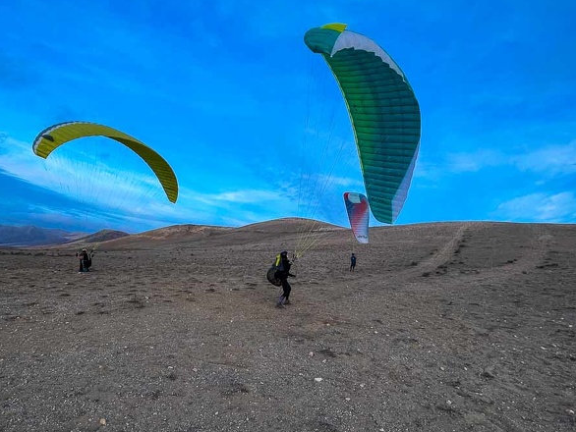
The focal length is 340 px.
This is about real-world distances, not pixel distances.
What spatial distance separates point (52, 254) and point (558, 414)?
31911 mm

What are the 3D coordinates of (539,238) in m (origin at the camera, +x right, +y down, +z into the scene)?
(22.87, 2.09, 33.81)

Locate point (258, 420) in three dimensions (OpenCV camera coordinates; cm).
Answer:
(-45, 298, 495)

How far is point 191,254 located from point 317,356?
2169 cm

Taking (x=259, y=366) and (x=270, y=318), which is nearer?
(x=259, y=366)

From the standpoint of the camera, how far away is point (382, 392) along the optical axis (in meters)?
6.13

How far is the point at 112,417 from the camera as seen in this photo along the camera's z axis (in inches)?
183

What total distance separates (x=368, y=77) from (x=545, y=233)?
36224 mm

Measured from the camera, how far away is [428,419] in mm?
5410

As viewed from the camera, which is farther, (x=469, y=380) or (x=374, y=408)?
(x=469, y=380)

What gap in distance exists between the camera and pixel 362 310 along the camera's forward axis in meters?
11.4

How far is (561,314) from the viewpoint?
1150cm

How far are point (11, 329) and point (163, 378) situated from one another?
14.7 feet

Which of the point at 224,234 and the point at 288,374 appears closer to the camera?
the point at 288,374

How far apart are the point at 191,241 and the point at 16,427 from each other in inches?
1618

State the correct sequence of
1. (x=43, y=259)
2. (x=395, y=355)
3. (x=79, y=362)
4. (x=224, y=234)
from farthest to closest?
(x=224, y=234) > (x=43, y=259) > (x=395, y=355) > (x=79, y=362)

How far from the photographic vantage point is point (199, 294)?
40.3 feet

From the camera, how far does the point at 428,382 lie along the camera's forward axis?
6655mm

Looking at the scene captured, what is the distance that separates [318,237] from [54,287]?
108 feet

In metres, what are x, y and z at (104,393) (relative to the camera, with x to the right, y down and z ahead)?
(-2.94, 2.84, 5.24)

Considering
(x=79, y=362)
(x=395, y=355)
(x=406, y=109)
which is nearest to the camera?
(x=79, y=362)

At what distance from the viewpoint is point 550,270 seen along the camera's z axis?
19100 mm

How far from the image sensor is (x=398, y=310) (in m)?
11.6
